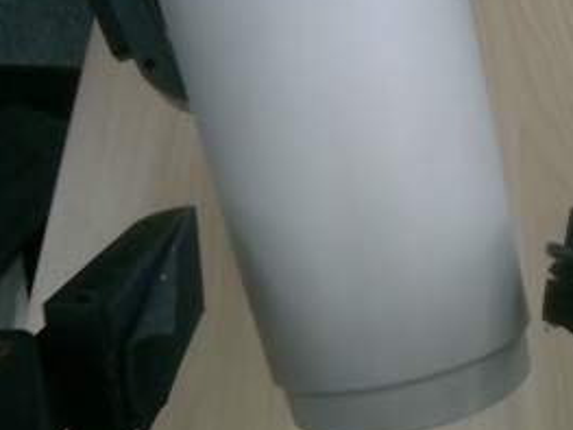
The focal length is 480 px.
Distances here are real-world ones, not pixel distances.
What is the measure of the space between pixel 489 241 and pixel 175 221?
0.055m

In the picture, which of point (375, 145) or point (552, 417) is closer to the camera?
point (375, 145)

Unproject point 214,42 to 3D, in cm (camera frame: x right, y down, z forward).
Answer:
(-1.4, -3.5, 9.6)

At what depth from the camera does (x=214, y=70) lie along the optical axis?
0.317 ft

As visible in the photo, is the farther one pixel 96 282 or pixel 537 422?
pixel 537 422

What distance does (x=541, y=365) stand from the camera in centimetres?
20.9

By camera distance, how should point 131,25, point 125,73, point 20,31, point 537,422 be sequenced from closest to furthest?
point 131,25
point 537,422
point 125,73
point 20,31

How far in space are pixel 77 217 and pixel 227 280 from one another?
0.073 meters

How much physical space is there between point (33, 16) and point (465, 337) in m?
1.179

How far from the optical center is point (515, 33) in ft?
0.901

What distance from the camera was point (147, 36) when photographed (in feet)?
0.391

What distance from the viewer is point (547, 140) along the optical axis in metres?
0.250

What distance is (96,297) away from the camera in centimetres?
6.7

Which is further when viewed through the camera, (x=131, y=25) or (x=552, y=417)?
(x=552, y=417)

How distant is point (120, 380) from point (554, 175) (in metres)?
0.246

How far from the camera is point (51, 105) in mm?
427

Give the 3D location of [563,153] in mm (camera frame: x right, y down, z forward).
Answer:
(155, -34, 248)

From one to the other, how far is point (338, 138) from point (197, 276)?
0.136ft

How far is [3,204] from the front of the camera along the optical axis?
30.1cm

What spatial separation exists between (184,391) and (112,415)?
14.1cm

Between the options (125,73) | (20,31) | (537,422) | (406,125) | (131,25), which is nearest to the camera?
(406,125)

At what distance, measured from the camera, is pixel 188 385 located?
7.95 inches

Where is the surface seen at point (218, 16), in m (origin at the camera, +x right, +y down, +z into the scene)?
(-0.013, -0.039, 0.094)
